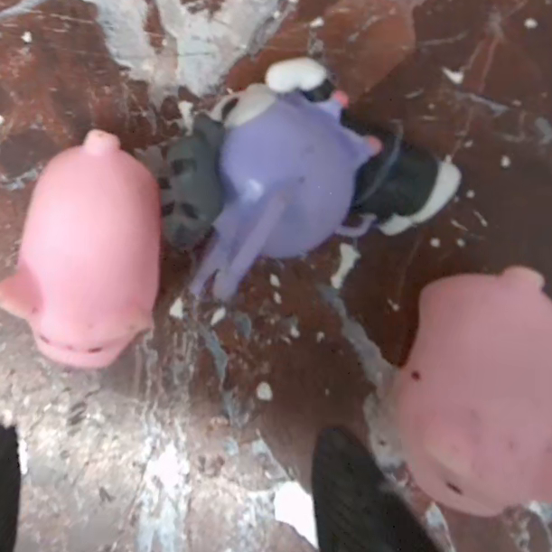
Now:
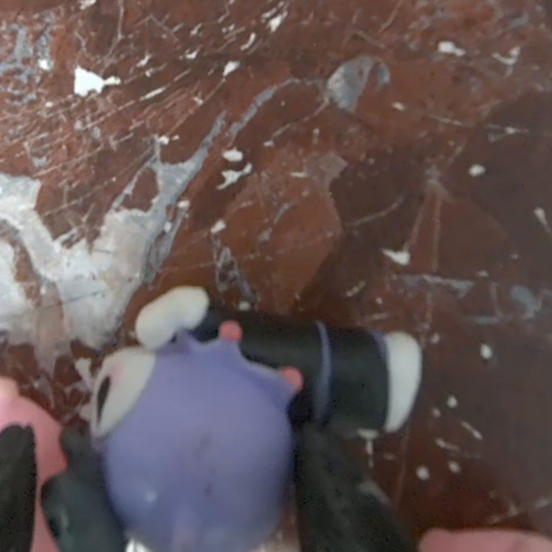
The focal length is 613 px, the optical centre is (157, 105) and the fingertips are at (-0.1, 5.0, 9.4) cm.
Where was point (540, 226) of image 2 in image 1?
out of view
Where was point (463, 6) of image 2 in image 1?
out of view
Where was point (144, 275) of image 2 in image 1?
[249, 47]
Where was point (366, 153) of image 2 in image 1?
out of view
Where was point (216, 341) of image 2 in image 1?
[324, 102]
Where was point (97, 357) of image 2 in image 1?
[199, 102]
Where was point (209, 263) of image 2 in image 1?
[302, 49]
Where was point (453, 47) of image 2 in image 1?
out of view
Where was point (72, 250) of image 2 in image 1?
[195, 16]
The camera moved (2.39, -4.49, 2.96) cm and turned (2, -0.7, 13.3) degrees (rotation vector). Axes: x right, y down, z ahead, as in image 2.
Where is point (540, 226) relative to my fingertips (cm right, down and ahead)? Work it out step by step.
Match in image 1: out of view, so can't triangulate
Depth ≈ 11.3 cm
Right of the camera = (x - centre x) * depth / focal length = (540 - 157) * 11.3 / 613 = 7.1 cm
Down from the camera = (y - centre y) * depth / focal length = (226 - 105) * 11.3 / 613 = 2.2 cm
From the fingertips = (right, down, depth) - fingertips = (7.1, 2.2, 11.3) - (-0.1, 5.0, 9.4) = (7.2, -2.8, 1.9) cm
If I closed now, would that point be between the fingertips? no
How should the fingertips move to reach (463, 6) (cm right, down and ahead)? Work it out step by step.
Match in image 1: out of view, so can't triangulate
Depth ≈ 11.7 cm
Right of the camera = (x - centre x) * depth / focal length = (463 - 157) * 11.7 / 613 = 5.8 cm
Down from the camera = (y - centre y) * depth / focal length = (6 - 105) * 11.7 / 613 = -1.9 cm
From the fingertips = (right, down, depth) - fingertips = (5.8, -1.9, 11.7) - (-0.1, 5.0, 9.4) = (5.9, -6.9, 2.3) cm
If I closed now, would that point be between the fingertips? no
